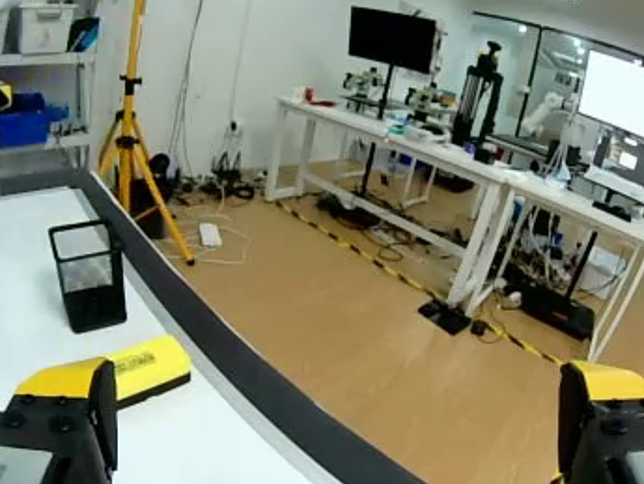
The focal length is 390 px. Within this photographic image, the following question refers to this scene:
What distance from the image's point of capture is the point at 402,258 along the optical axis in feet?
7.804

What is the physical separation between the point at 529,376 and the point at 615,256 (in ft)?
5.368

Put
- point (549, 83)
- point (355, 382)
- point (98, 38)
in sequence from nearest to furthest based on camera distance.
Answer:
point (355, 382) → point (98, 38) → point (549, 83)

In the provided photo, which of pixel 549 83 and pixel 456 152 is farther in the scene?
pixel 549 83

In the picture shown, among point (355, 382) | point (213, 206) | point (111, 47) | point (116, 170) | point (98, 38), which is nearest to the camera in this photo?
point (355, 382)

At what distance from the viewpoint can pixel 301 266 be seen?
2123mm

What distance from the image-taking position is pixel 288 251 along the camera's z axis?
2236mm

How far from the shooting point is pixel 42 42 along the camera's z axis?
127.6 cm

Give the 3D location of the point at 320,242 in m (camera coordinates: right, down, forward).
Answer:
(-0.012, 0.000, 2.409)

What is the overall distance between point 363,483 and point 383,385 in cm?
121.2

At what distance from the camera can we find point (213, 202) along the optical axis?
8.533 ft

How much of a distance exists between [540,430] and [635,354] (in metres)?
1.060

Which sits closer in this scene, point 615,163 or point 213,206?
point 615,163

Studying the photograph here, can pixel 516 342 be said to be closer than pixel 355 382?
No

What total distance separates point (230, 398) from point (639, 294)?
3.311 metres

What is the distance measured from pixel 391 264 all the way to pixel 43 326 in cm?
206.9

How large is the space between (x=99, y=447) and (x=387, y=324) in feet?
5.859

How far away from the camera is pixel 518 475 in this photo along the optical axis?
1064 mm

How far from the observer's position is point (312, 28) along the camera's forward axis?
305.3cm

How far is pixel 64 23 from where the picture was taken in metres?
1.304

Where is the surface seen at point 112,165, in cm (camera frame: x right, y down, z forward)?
(-129.4, -43.8, 215.1)

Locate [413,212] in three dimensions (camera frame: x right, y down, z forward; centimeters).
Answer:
(76.5, -24.4, 323.1)

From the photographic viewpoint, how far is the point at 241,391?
1.213 feet
